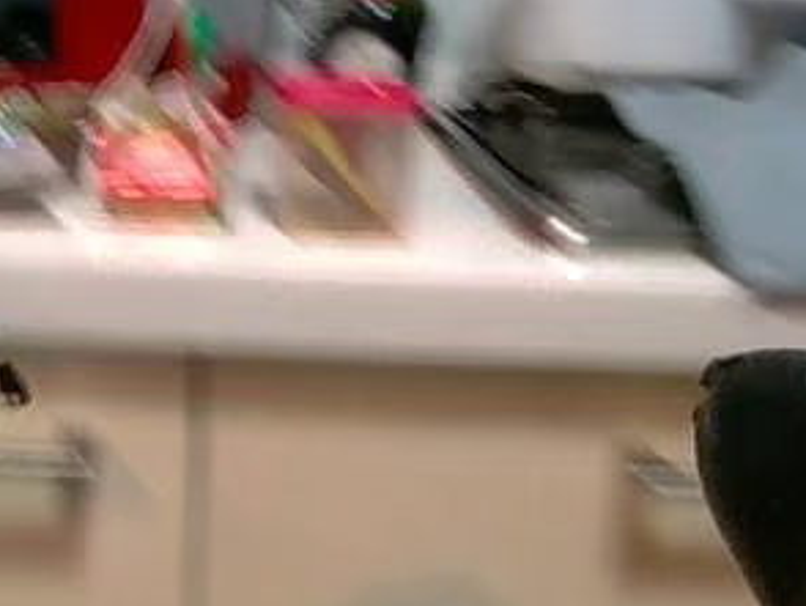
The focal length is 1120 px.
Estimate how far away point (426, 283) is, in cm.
46.9
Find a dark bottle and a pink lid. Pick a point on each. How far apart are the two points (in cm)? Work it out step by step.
Dark bottle: pixel (379, 4), depth ≈ 85.5 cm
Pink lid: pixel (319, 94), depth ≈ 50.8 cm
Offset in the image plane ≈ 13.9 cm
Depth offset = 85.5 − 50.8 = 34.7 cm
Straight-line distance = √(offset in the image plane² + depth offset²) = √(13.9² + 34.7²) = 37.4 cm
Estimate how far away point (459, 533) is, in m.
0.51
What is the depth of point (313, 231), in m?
0.53
